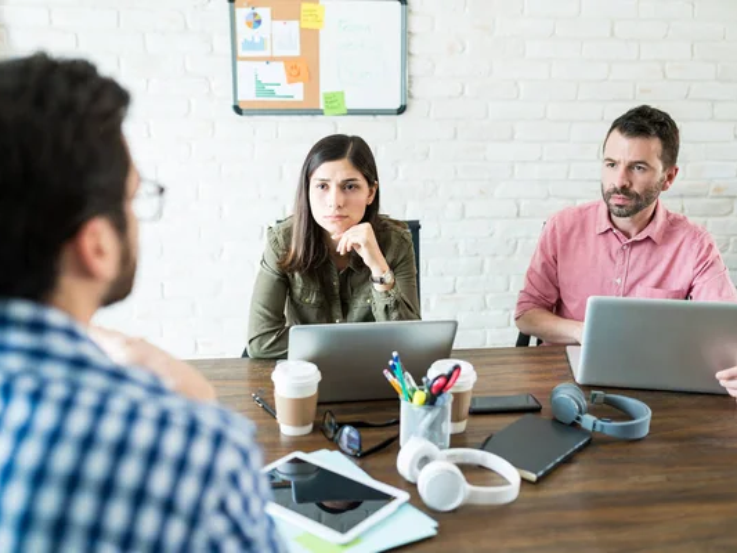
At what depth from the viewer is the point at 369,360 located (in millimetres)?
1238

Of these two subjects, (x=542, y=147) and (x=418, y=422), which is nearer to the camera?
(x=418, y=422)

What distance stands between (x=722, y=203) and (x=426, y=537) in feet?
7.86

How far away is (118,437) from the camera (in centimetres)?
47

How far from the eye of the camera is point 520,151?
2609mm

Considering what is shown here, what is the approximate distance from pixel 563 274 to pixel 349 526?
1328 millimetres

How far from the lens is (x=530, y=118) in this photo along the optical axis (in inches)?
102

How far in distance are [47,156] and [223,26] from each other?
2.02 meters

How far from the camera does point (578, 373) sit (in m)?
1.37

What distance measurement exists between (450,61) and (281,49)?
0.63m

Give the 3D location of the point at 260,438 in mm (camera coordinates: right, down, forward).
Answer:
(-182, 275, 1123)

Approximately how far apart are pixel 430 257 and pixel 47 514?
7.43ft

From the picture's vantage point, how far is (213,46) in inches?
93.1

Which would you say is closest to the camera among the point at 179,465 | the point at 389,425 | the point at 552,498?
the point at 179,465

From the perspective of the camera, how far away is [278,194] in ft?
8.26

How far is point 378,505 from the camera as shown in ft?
3.02

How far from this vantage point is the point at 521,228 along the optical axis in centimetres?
267

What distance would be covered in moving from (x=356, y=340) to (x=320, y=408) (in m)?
0.15

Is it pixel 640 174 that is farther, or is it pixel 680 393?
pixel 640 174

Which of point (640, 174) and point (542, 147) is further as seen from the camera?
point (542, 147)

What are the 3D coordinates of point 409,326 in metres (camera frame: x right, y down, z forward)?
(0.08, 0.09, 1.22)

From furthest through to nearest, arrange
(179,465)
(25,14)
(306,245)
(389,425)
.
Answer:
1. (25,14)
2. (306,245)
3. (389,425)
4. (179,465)

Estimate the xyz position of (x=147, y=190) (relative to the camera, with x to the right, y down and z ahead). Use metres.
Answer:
(-0.24, -0.09, 0.71)
